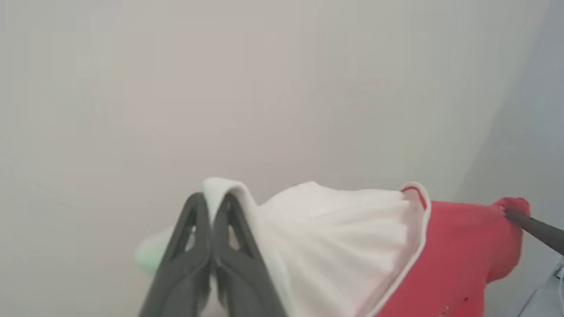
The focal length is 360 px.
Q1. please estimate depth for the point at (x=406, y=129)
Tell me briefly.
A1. 21 in, roughly.

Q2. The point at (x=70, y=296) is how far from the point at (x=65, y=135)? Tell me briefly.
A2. About 8 in apart.

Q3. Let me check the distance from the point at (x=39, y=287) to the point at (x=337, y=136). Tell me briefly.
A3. Straight line: 15 in.

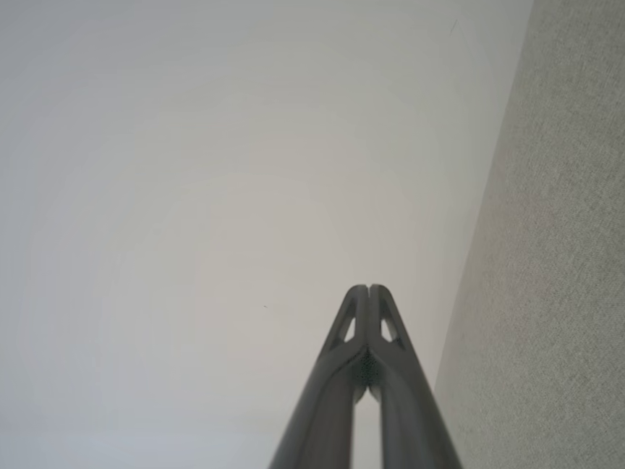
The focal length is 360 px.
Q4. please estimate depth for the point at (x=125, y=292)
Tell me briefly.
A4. 24 in, roughly.

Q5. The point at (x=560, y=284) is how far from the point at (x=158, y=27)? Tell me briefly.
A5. About 19 in apart.

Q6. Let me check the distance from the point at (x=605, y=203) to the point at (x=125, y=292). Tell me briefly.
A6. Straight line: 26 in.

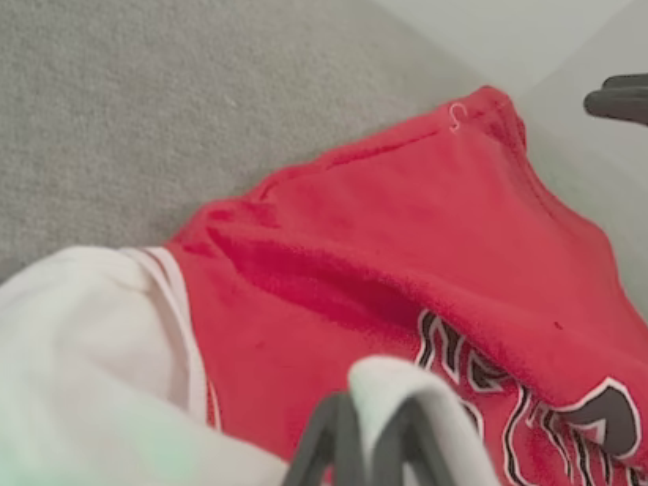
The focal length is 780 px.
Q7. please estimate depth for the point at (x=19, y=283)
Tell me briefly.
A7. 6 in, roughly.

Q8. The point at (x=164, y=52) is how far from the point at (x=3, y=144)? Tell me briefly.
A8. About 3 in apart.

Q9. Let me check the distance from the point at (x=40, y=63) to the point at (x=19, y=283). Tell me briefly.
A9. Straight line: 3 in.

